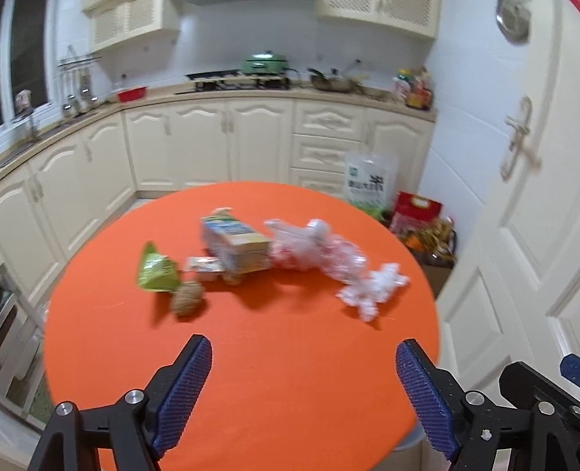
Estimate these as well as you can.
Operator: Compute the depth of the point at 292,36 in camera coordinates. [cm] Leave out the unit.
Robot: 171.0
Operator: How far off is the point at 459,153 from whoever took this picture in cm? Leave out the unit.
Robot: 108.5
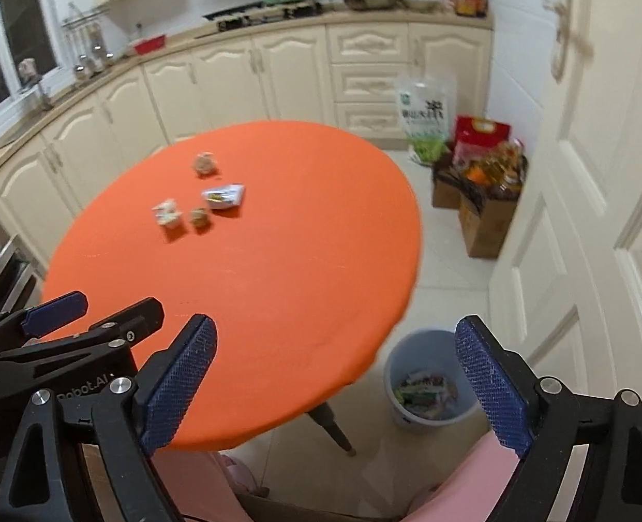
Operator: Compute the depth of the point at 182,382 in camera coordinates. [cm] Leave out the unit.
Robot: 8.5
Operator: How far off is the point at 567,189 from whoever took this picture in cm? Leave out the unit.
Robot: 47.7
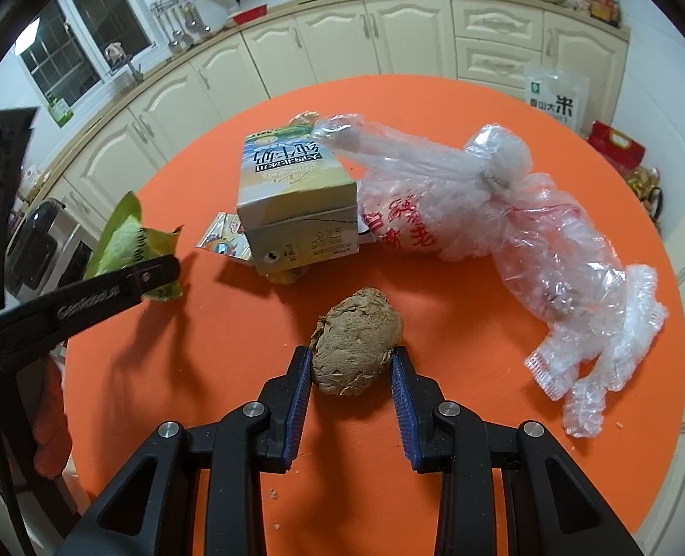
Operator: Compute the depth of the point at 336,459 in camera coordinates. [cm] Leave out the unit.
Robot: 11.1
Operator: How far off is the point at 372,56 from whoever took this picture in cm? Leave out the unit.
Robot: 114.6
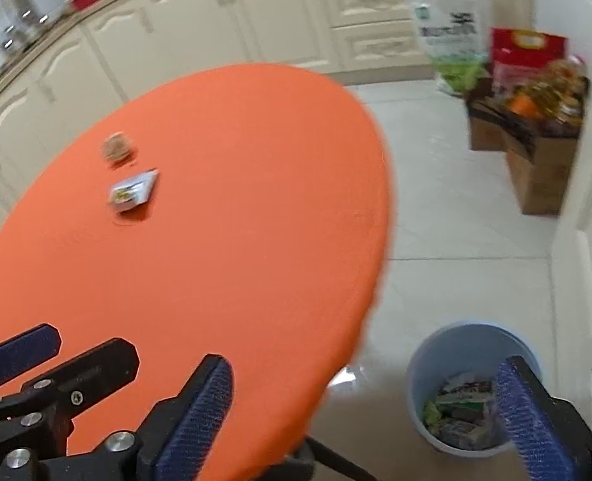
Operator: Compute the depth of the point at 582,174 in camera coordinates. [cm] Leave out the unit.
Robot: 62.3
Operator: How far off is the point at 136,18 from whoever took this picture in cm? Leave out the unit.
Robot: 154.7
